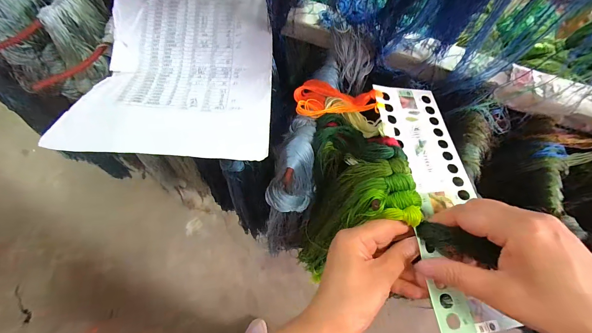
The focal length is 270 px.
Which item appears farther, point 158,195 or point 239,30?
point 158,195

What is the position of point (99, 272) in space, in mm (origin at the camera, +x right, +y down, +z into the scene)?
(-853, 461, 1175)

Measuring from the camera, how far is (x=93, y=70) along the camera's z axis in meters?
0.446

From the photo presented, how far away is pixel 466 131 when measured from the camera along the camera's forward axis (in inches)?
13.52

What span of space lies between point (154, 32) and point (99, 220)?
1153 mm

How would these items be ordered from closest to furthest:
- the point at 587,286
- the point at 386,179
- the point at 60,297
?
the point at 587,286 → the point at 386,179 → the point at 60,297

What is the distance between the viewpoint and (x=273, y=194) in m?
0.374

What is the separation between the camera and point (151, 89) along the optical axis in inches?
12.91

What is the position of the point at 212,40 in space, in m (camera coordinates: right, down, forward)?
(-0.113, -0.170, 0.366)

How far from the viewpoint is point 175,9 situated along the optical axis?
37.1 cm

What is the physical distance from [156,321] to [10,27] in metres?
1.182

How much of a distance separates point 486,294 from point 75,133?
0.375 m

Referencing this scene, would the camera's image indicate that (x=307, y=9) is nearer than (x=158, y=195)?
Yes

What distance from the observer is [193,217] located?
130.5 centimetres

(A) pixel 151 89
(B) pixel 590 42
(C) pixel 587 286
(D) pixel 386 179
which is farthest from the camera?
(B) pixel 590 42

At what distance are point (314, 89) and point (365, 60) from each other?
8.4cm

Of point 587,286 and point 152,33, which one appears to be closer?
point 587,286

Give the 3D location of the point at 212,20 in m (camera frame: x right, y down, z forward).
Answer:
(-0.115, -0.200, 0.371)

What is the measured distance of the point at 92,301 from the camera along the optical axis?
3.804ft

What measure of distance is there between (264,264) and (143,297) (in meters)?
0.539

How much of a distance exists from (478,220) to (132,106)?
361 millimetres

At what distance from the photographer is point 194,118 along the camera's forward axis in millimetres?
305

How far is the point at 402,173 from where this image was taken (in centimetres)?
27.0
